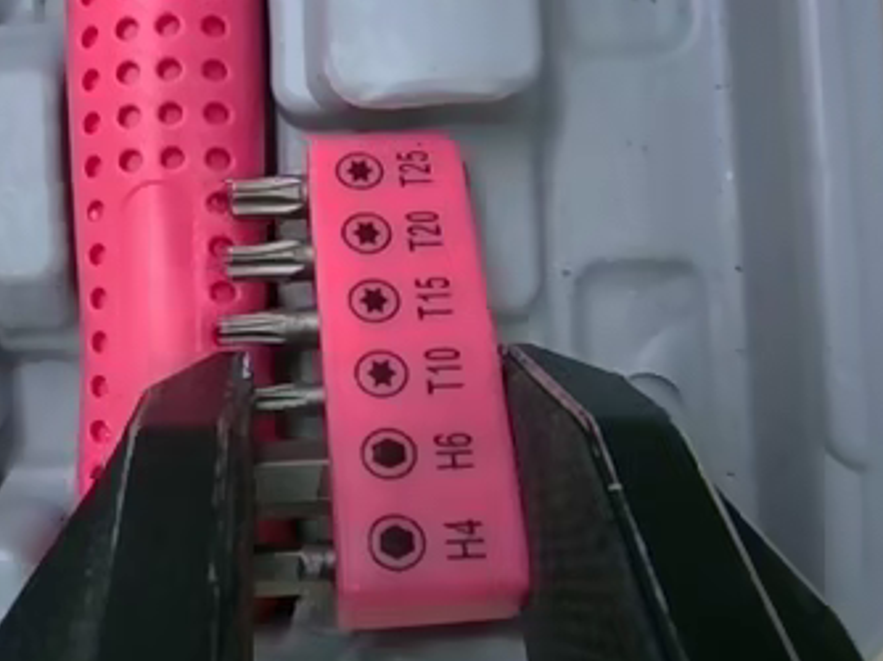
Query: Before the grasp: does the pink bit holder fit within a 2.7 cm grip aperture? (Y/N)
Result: Y
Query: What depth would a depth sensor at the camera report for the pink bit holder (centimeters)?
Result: 9.7 cm
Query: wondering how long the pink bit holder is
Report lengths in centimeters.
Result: 4.9 cm
